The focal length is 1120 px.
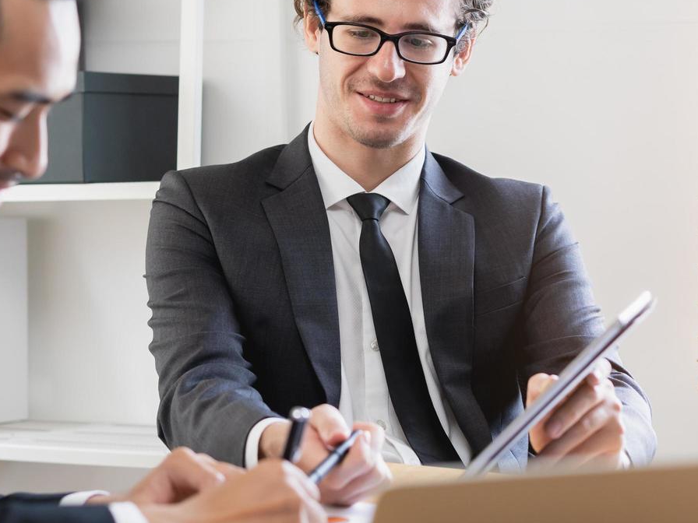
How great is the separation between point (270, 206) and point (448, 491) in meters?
1.19

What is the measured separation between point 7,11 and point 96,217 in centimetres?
162

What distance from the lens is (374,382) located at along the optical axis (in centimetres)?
168

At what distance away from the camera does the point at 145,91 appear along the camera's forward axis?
2254 mm

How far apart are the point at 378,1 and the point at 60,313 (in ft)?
3.87

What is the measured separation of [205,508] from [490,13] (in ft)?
5.11

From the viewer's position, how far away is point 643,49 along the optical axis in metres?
2.09

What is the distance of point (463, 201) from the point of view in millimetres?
1805

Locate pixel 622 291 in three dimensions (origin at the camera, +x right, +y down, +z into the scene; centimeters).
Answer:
(52, 6, 213)

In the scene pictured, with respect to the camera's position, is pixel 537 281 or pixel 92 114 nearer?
pixel 537 281

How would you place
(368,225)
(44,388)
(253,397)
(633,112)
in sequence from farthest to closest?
(44,388) > (633,112) > (368,225) > (253,397)

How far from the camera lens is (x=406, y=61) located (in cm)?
173

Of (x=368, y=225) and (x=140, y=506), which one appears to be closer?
(x=140, y=506)

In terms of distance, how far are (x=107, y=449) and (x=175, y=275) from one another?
0.65 metres

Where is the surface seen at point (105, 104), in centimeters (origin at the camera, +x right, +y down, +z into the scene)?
(-48, -31, 222)

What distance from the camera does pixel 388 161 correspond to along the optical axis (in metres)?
1.78

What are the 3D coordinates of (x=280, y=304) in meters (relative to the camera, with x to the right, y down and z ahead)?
(-0.10, 0.06, 1.66)

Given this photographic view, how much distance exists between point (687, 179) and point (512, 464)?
29.0 inches

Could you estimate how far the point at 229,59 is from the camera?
2.36 meters

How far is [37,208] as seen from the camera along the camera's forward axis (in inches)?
97.2

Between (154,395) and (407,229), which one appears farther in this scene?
(154,395)

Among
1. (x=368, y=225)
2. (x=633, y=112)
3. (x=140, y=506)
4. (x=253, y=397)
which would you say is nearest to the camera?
(x=140, y=506)

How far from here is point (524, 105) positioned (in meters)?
2.17
